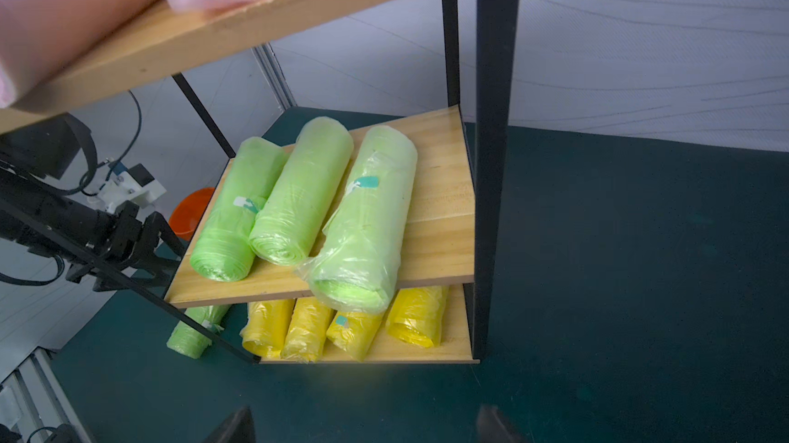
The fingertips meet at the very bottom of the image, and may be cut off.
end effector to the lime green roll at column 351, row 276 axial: 0.11 m.
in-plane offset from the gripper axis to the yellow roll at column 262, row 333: 0.12 m to the left, 0.17 m down.
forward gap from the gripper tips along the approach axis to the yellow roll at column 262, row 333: 0.24 m.
